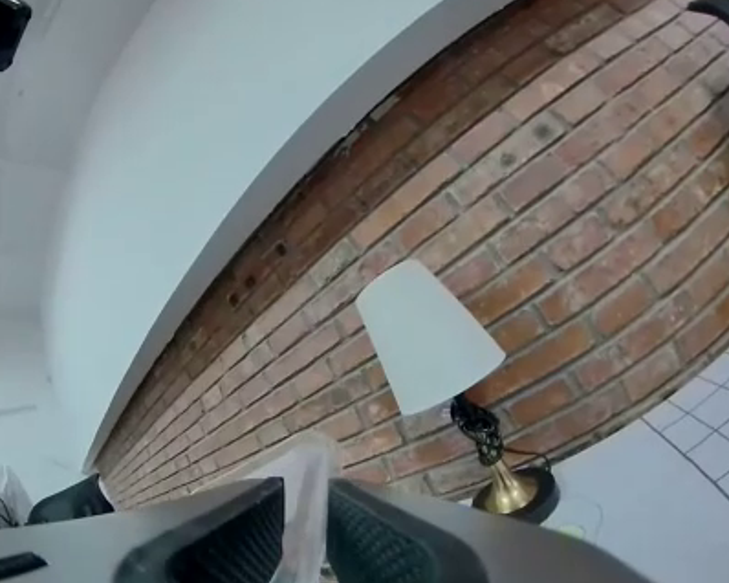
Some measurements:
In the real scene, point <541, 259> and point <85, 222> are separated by one hundred fifty-eight centimetres, point to point.
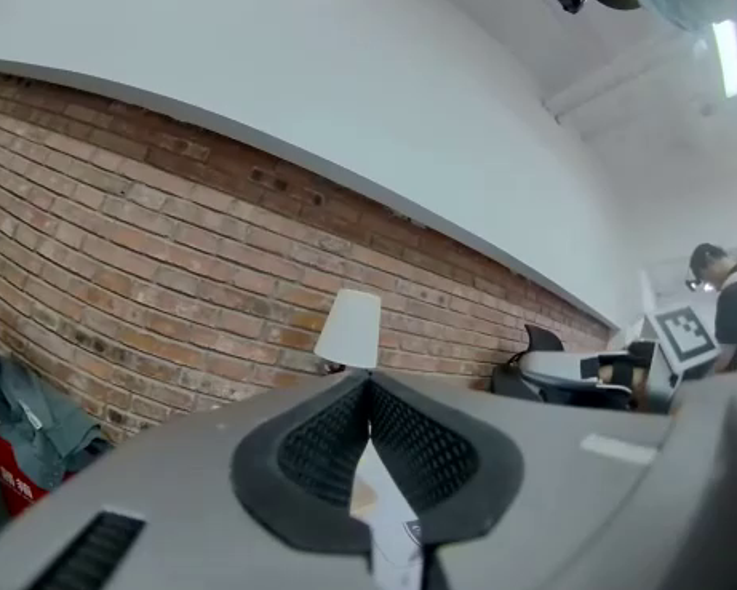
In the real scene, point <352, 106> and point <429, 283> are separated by sixty-four centimetres, point to point.
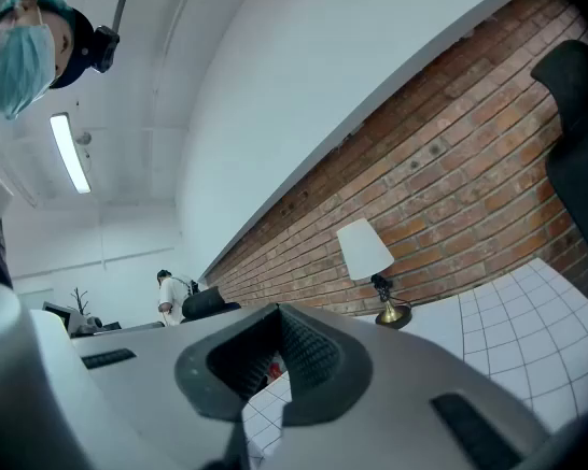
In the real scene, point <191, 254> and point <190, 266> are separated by fifty centimetres, point to point.
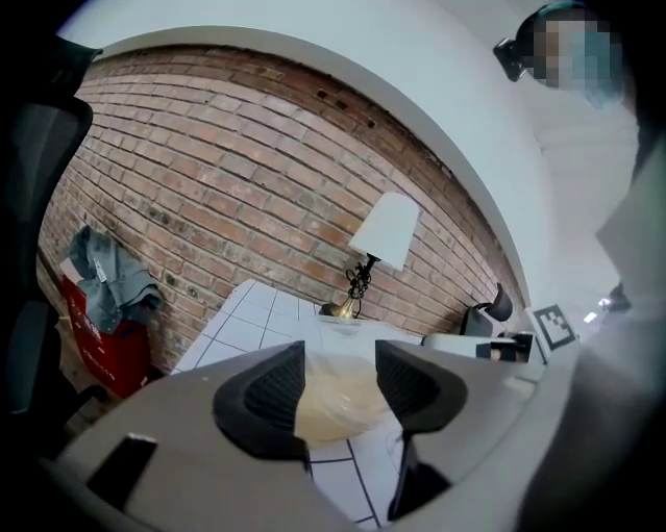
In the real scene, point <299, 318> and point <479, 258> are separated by ninety-seven centimetres, point to point.
